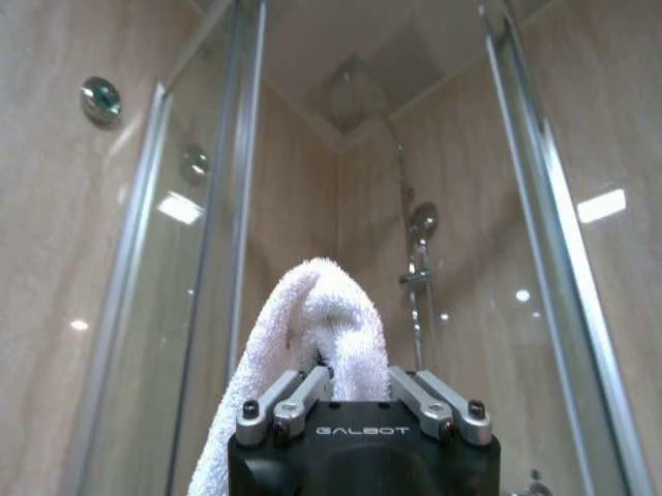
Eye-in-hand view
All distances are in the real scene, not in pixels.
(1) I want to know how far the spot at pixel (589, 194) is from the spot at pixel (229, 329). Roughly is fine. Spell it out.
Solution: Ninety-nine centimetres
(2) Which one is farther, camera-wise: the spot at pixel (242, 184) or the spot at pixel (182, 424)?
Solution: The spot at pixel (242, 184)
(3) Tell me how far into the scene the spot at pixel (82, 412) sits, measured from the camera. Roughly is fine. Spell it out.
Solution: Sixty-seven centimetres
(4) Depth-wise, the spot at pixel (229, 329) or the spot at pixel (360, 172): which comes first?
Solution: The spot at pixel (229, 329)
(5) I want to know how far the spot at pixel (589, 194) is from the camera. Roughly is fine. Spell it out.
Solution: Ninety-three centimetres
